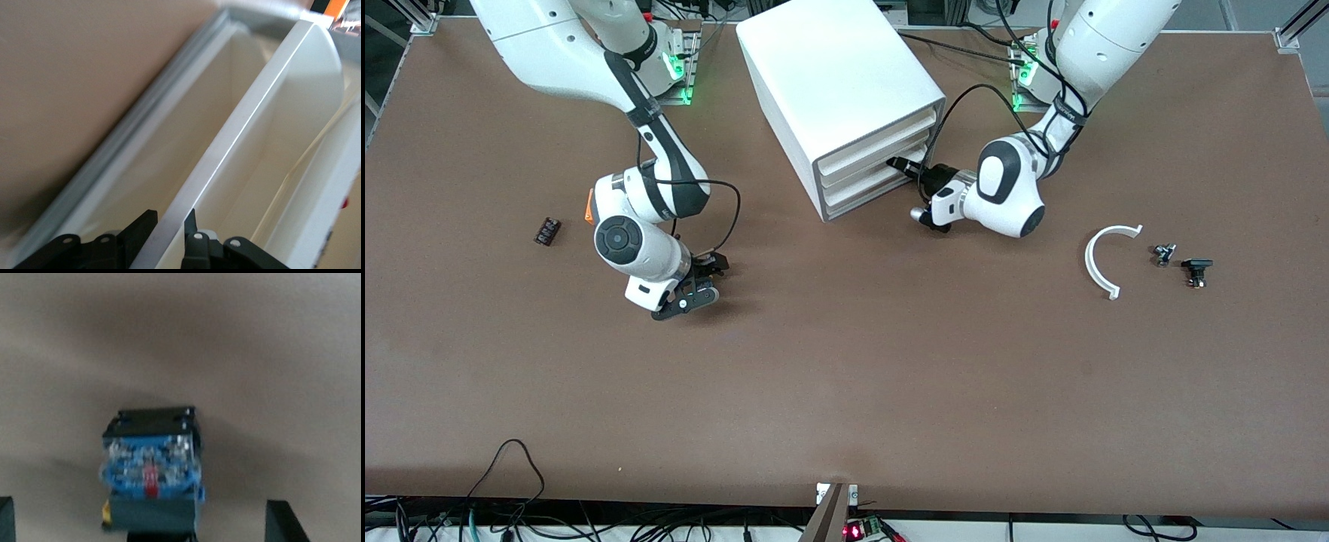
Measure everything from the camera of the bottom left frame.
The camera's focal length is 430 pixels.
Operator: Please find the distance between the button near (151, 476) and the gripper's fingertips. Tell me briefly.
Robot: It's 0.021 m.
